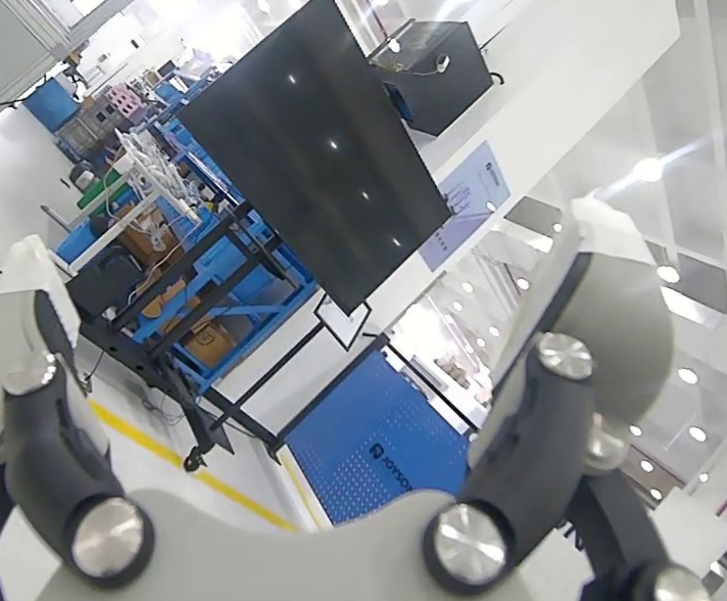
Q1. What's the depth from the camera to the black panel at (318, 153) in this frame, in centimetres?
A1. approximately 212.8 centimetres

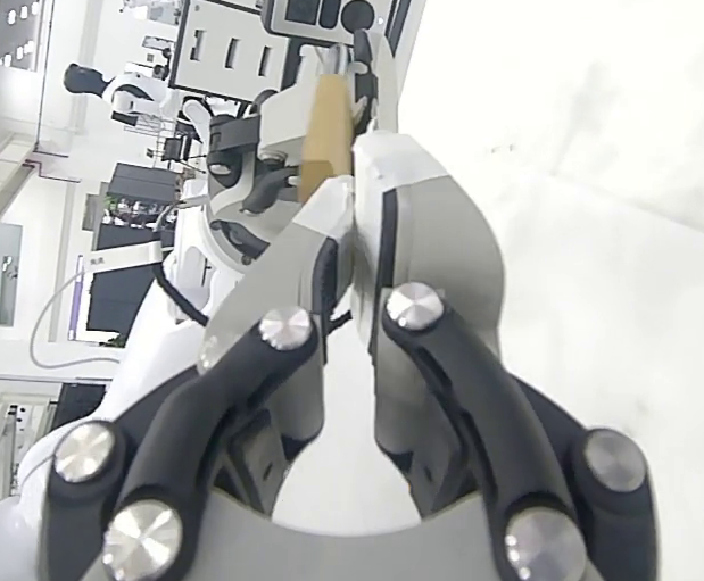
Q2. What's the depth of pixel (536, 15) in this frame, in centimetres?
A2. approximately 37.4 centimetres

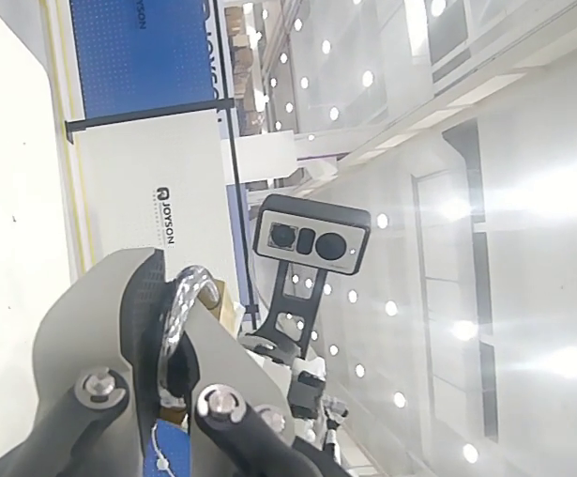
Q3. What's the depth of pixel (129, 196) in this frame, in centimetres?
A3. approximately 311.6 centimetres

